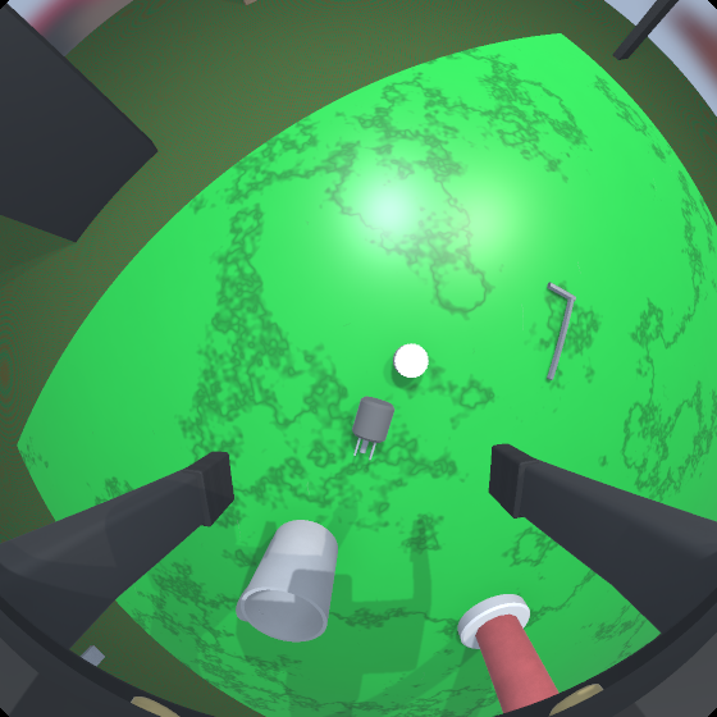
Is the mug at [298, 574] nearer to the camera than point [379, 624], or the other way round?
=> the mug at [298, 574]
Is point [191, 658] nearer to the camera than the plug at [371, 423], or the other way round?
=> the plug at [371, 423]
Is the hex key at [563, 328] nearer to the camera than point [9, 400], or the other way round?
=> the hex key at [563, 328]
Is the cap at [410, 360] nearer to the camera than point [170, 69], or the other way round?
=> the cap at [410, 360]
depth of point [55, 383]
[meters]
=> approx. 0.273 m
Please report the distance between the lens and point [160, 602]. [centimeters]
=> approx. 27.5 cm
